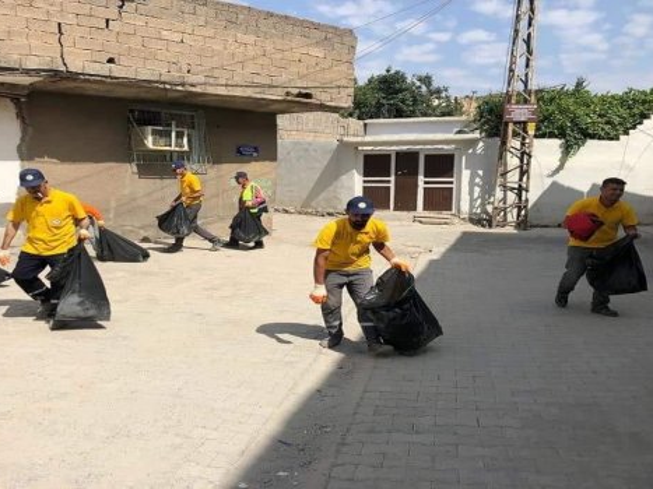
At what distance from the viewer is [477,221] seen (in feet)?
68.0

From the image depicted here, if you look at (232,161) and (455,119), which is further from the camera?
(455,119)

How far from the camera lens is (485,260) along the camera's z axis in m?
12.8

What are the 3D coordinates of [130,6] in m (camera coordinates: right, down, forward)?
(-3.09, -3.77, 11.12)

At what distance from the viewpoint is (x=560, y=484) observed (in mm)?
3474

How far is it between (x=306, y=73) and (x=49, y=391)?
424 inches

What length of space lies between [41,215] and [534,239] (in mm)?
13105

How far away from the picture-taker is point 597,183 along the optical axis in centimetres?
2051

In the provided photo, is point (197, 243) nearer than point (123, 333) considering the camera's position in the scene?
No

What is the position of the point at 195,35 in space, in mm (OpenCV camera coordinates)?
(-2250, -3580, 12128)

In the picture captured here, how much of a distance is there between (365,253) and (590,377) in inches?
74.6

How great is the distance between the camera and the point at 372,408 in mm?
4599

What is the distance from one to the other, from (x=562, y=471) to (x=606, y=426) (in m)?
0.79

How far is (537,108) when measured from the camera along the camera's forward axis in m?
19.3

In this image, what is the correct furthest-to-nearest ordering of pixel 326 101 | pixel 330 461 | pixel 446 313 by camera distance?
pixel 326 101 → pixel 446 313 → pixel 330 461

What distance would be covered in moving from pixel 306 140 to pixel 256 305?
16125mm

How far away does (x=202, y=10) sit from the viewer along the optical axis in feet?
40.1

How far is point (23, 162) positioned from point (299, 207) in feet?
43.9

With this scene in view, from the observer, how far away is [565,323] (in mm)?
7277

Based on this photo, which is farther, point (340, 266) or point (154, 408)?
point (340, 266)

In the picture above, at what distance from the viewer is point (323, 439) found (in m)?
4.10

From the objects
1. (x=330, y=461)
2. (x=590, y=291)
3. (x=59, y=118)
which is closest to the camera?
(x=330, y=461)

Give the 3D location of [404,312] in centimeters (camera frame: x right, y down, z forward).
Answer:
(62, 54, 572)
